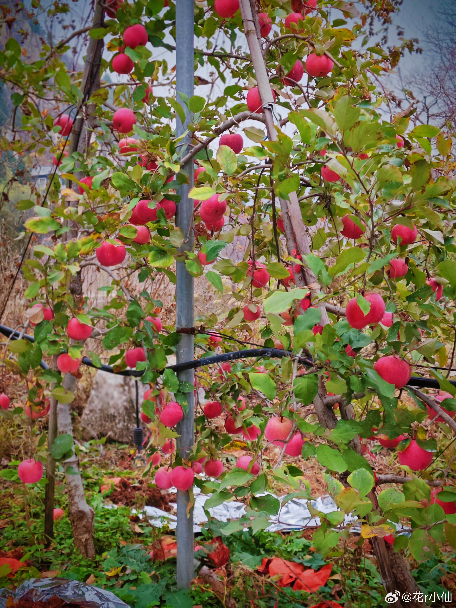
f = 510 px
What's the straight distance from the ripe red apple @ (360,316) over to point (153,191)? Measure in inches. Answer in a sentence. A straight line from the ripe red apple @ (360,316) to point (153,191) would be 25.9 inches long.
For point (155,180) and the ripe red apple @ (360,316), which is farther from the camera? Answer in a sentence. Checking point (155,180) against the ripe red apple @ (360,316), the farther from the camera turns out to be point (155,180).
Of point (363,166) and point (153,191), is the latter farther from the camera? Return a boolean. true
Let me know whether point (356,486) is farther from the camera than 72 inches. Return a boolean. false
